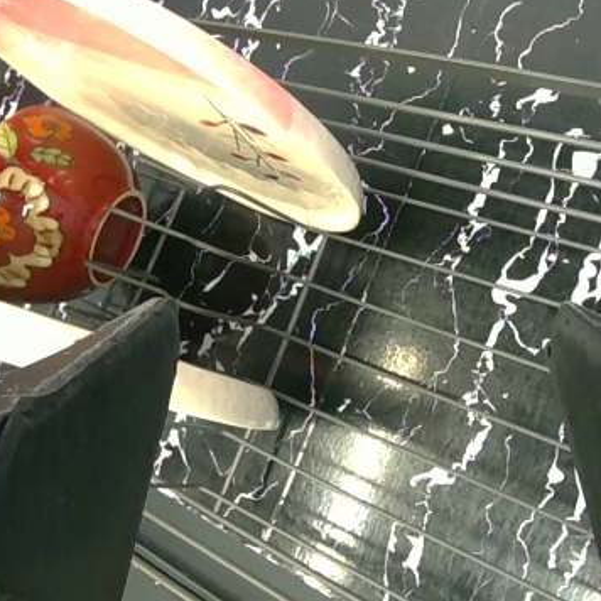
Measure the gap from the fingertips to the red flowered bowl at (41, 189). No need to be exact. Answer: 24 cm
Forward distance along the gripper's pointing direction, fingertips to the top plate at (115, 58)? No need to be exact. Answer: 16 cm
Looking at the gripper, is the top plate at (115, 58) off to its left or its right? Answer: Left
